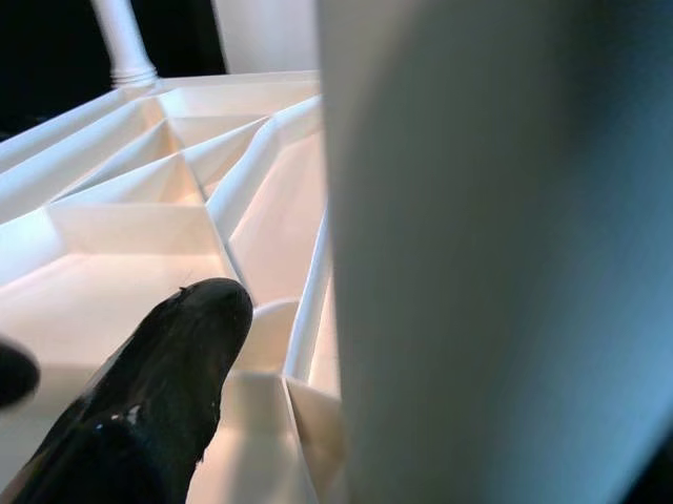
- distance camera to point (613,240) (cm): 7.3
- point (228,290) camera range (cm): 9.1
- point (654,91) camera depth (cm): 7.4
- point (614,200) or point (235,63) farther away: point (235,63)
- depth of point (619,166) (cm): 7.5
